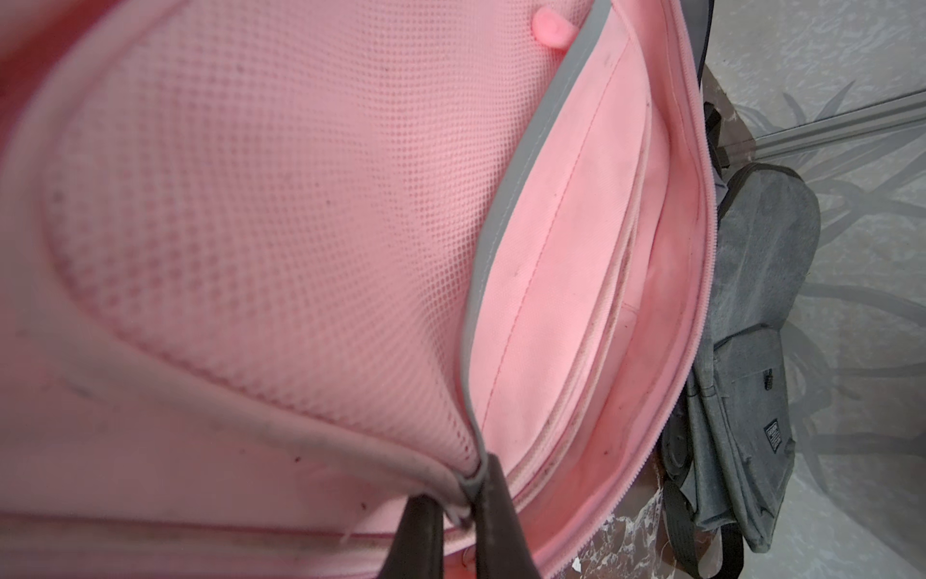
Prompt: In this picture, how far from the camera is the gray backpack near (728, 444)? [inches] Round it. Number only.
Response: 14

